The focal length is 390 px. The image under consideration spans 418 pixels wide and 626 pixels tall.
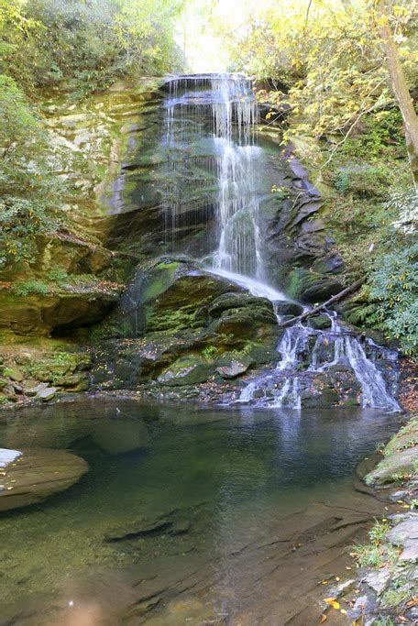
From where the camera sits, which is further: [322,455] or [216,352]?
[216,352]

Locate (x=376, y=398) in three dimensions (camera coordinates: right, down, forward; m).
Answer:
(4.08, 2.08, 9.41)

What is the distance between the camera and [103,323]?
543 inches

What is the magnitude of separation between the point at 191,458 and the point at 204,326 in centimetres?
698

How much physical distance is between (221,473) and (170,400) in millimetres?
5384

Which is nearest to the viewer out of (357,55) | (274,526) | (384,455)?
(274,526)

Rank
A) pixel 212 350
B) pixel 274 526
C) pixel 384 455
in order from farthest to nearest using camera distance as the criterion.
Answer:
pixel 212 350, pixel 384 455, pixel 274 526

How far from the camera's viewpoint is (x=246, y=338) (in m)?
11.9

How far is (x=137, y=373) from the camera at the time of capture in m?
11.5

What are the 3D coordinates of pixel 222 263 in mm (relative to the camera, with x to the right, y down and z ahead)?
(535, -1991, 15523)

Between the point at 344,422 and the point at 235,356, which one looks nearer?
the point at 344,422

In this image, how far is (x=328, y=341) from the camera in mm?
11117

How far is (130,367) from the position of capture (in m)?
11.8

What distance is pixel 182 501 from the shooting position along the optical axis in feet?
14.1

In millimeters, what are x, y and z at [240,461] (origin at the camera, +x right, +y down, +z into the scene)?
(457, 2145, 5574)

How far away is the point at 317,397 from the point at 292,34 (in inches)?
309

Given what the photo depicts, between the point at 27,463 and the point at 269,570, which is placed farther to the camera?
the point at 27,463

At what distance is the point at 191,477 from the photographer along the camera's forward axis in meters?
5.00

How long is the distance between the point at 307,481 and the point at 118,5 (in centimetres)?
2322

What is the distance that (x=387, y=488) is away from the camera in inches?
164

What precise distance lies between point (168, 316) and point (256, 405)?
4.71 m

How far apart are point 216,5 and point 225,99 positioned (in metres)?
12.0

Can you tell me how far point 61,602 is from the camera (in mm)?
2631
